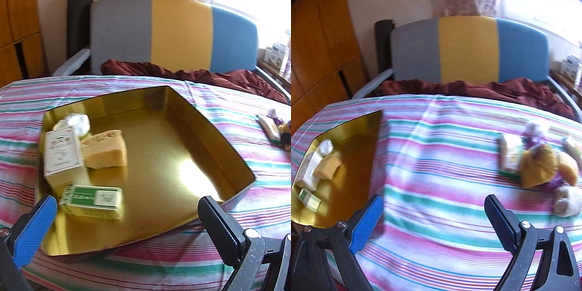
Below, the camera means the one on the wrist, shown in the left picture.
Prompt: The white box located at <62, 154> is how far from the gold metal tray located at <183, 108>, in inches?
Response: Best guess: 9.8 inches.

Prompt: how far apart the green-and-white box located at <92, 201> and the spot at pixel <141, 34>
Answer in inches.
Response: Around 39.2 inches.

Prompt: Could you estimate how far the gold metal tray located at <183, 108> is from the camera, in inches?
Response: It's about 13.4 inches away.

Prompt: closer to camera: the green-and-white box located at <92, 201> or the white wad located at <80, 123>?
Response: I'd say the green-and-white box.

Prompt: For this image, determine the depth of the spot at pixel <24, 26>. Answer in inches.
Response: Maybe 29.0 inches.

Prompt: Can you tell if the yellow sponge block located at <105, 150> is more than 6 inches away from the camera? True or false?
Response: true

